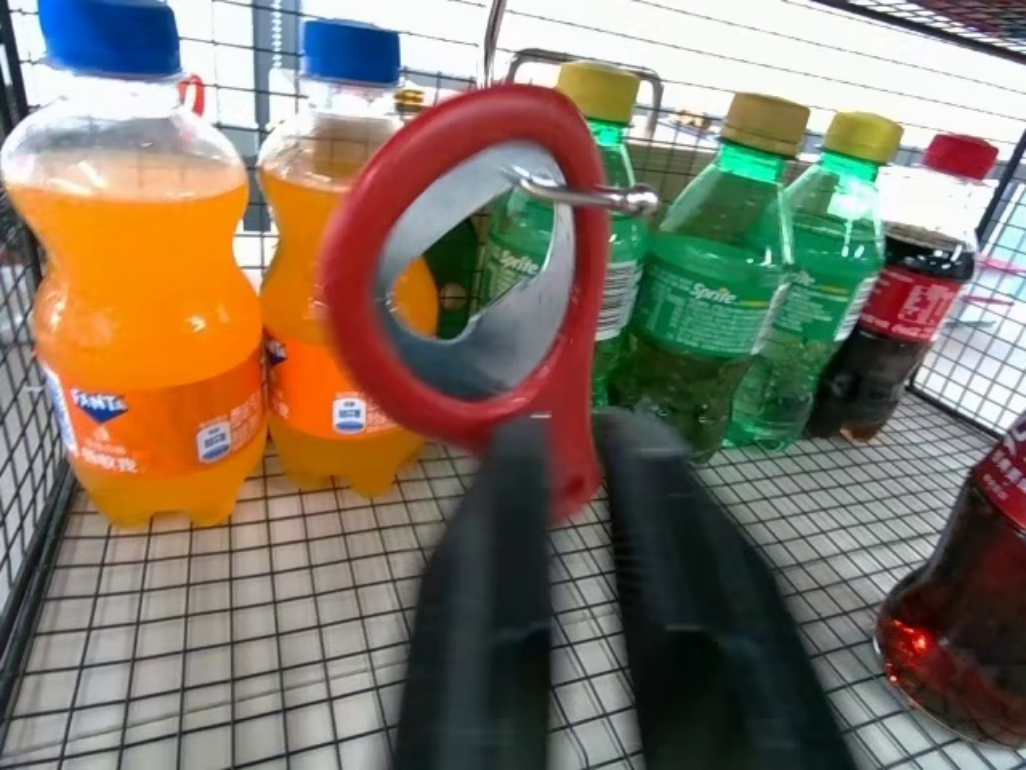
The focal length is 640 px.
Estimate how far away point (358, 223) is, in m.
0.076
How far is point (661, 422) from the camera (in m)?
0.283
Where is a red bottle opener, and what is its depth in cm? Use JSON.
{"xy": [440, 159], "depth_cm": 7.7}
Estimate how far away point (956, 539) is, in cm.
20.2
